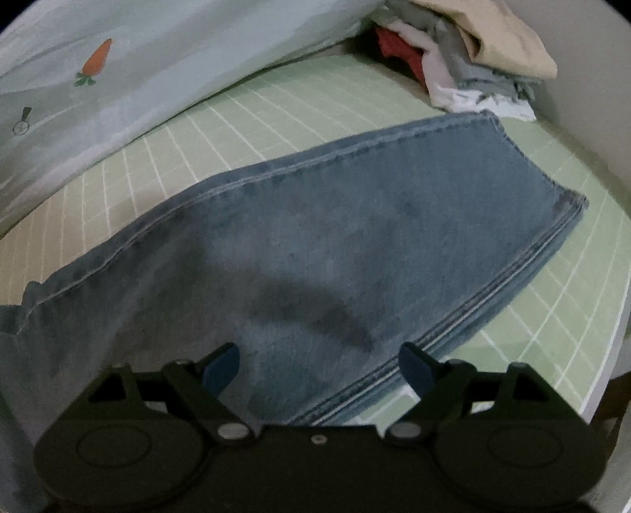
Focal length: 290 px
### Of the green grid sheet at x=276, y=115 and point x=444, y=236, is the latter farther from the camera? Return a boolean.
False

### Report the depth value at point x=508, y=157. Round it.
Depth: 29 cm.

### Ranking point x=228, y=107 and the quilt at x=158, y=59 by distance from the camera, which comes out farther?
Point x=228, y=107 is more distant.

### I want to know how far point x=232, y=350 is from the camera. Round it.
Point x=232, y=350 sits about 12 cm away.

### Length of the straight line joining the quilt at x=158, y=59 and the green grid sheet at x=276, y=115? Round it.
They're about 19 cm apart.

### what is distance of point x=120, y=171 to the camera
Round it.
It's about 30 cm away.

